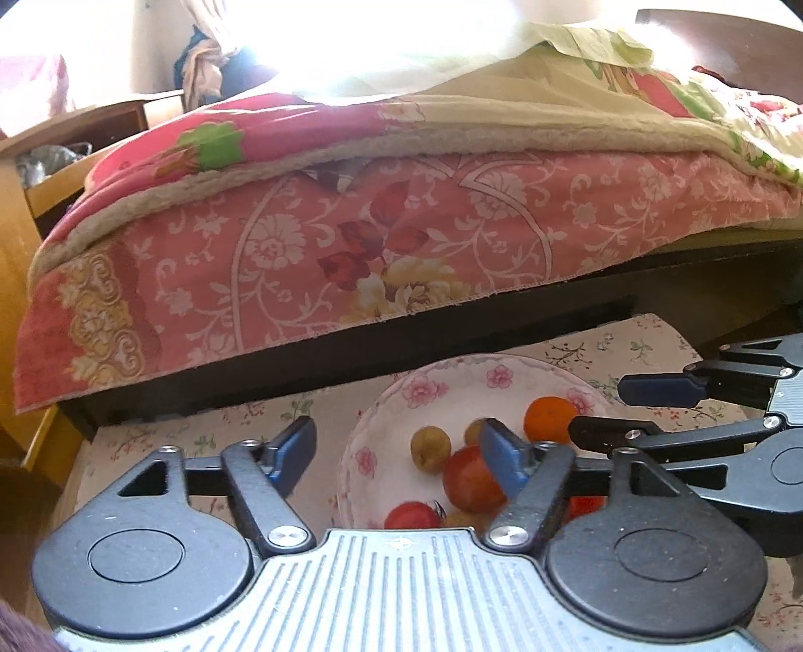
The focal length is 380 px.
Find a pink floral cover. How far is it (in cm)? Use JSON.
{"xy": [257, 266], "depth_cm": 24.9}
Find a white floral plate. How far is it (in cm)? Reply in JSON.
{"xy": [452, 392], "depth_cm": 26.4}
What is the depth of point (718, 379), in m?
0.14
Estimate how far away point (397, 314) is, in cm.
27.8
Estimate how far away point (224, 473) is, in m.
0.09
